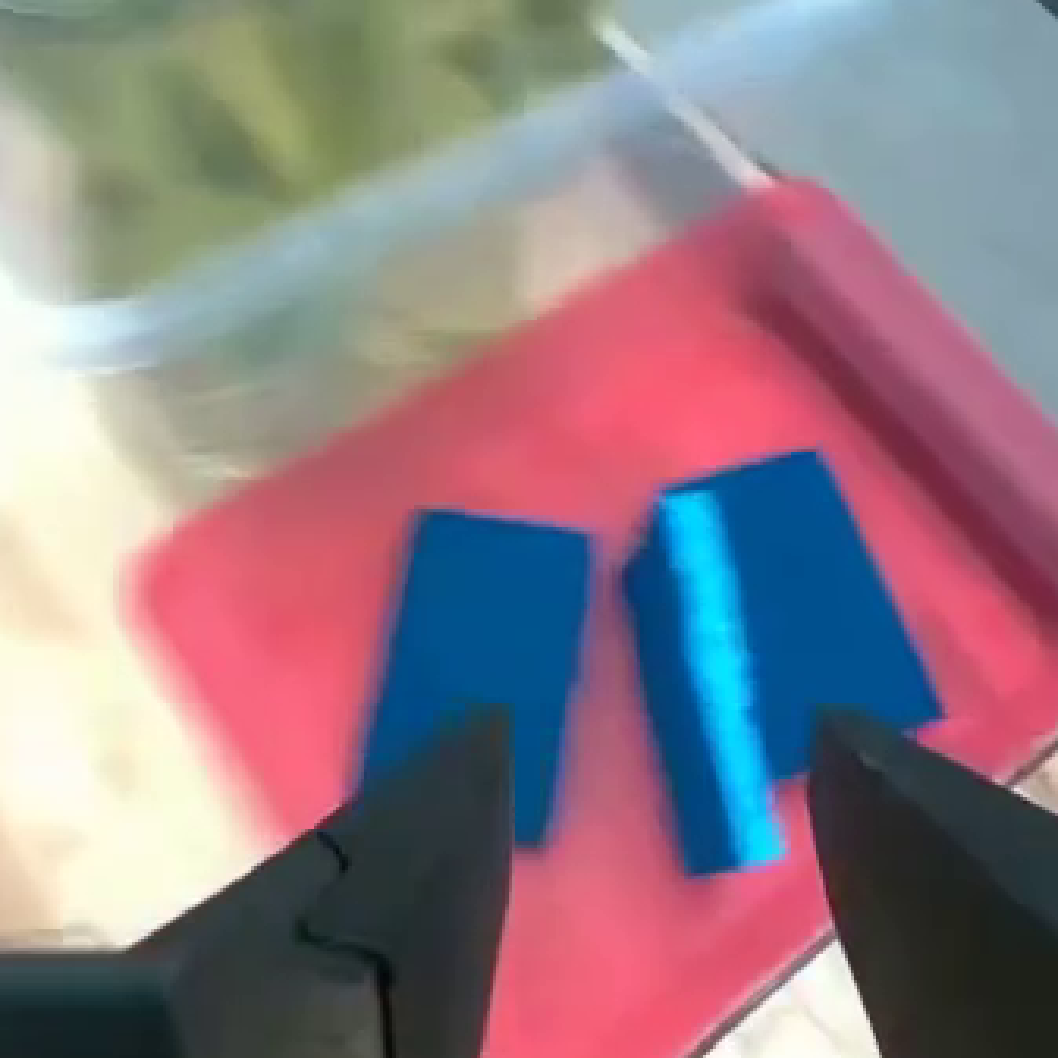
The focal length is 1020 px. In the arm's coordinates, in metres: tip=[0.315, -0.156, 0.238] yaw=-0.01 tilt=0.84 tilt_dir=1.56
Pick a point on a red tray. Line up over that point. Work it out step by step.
Red tray: at (940, 409)
Spot straight below the gripper: (606, 970)
Offset right in the picture: about 0.118 m
Offset up in the picture: about 0.178 m
Picture right, in the arm's axes = (cos(yaw), sin(yaw)) = (cos(-0.01), sin(-0.01)) = (1.000, -0.010)
Picture up, in the arm's axes = (-sin(yaw), cos(yaw)) = (0.010, 1.000)
Move = offset right * picture right + offset up * picture up = 0.118 * (1.000, -0.010) + 0.178 * (0.010, 1.000) = (0.120, 0.177) m
Target = tip + move = (0.315, -0.156) + (0.120, 0.177) = (0.435, 0.021) m
Length of the move = sqrt(0.120^2 + 0.177^2) = 0.214 m
Lined up to begin with (within 0.02 m)? 0.214 >= 0.02, so no
